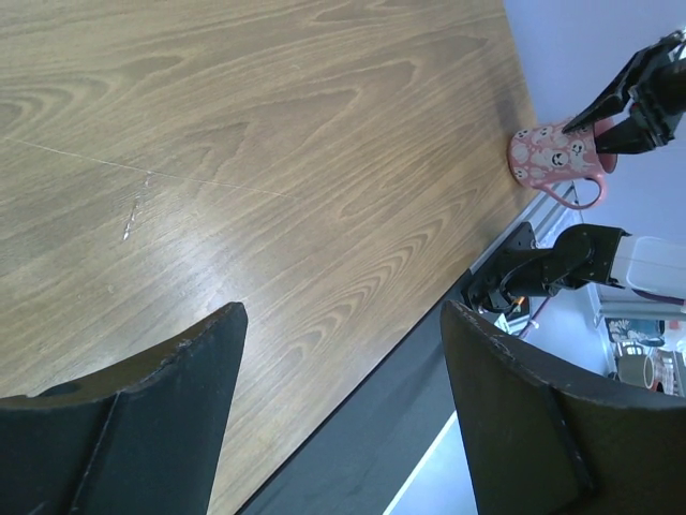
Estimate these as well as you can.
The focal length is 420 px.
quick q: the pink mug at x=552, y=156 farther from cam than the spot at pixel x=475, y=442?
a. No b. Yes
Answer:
b
